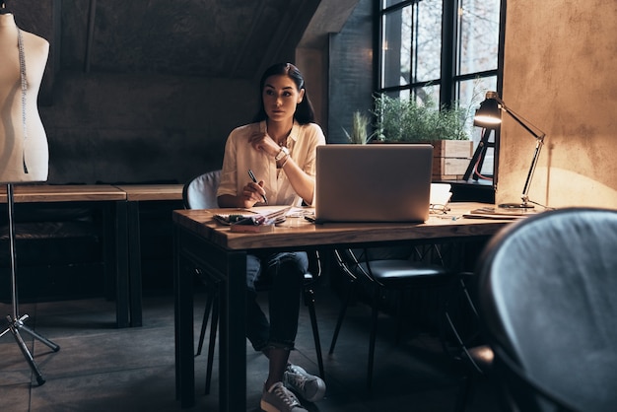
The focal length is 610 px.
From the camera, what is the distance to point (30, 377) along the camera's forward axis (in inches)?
107

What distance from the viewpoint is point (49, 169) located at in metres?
6.00

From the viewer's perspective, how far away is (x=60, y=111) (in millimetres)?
6062

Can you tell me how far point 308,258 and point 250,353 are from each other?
718mm

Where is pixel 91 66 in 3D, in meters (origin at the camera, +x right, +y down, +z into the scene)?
(-2.14, -1.38, 6.04)

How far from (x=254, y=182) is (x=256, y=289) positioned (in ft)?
1.43

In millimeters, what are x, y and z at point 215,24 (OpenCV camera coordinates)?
(-873, -1704, 5742)

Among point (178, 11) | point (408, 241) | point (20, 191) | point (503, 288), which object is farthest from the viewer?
point (178, 11)

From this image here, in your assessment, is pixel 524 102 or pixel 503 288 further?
pixel 524 102

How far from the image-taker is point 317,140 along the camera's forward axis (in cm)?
285

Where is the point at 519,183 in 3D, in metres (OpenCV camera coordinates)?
(0.97, -0.10, 2.81)

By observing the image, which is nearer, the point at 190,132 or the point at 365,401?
the point at 365,401

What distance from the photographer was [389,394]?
8.34 ft

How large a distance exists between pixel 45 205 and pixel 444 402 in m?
2.34

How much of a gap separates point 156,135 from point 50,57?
132 cm

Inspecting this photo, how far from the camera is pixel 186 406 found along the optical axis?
94.0 inches

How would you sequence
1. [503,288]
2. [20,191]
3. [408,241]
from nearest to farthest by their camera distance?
[503,288], [408,241], [20,191]

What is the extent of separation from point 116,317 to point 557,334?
300 cm

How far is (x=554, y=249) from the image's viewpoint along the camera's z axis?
107 cm

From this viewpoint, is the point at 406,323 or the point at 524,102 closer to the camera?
the point at 524,102

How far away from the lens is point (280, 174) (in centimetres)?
283

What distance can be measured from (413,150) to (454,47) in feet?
7.86

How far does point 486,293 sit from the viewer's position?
3.14ft
